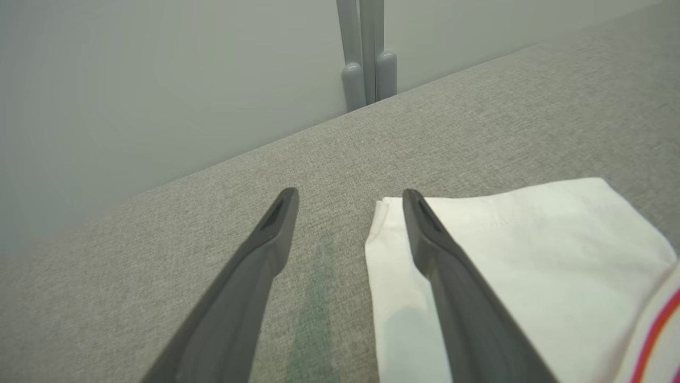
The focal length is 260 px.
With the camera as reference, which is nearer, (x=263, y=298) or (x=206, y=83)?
(x=263, y=298)

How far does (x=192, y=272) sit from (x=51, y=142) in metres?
0.46

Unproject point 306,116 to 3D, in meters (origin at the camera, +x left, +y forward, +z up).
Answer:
(0.065, 0.506, 0.132)

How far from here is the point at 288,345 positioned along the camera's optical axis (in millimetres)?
108

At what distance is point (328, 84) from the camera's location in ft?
1.54

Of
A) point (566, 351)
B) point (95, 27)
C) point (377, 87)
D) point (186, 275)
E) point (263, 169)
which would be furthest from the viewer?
point (377, 87)

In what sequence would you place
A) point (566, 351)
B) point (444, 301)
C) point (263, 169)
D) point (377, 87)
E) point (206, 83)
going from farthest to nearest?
point (377, 87)
point (206, 83)
point (263, 169)
point (566, 351)
point (444, 301)

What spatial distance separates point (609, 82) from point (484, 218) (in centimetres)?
15.7

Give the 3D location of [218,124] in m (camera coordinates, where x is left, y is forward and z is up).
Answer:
(0.217, 0.458, 0.105)

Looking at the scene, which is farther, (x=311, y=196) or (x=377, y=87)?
(x=377, y=87)

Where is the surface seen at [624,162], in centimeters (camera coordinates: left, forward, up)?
(-15.7, 13.5, 1.2)

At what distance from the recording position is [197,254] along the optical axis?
14.0 cm

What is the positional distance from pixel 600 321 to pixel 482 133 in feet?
0.36

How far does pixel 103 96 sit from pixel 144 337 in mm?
399

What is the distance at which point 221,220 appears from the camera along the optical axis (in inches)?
5.97

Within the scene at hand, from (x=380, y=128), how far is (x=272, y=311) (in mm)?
130

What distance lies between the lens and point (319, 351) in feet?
0.35

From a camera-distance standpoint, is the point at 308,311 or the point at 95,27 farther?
the point at 95,27

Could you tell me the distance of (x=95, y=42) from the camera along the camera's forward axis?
12.10 inches

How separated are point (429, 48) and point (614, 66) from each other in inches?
13.32

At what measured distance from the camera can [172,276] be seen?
13.4 centimetres

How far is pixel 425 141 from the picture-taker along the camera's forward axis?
0.544 feet

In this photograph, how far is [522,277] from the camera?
111 millimetres
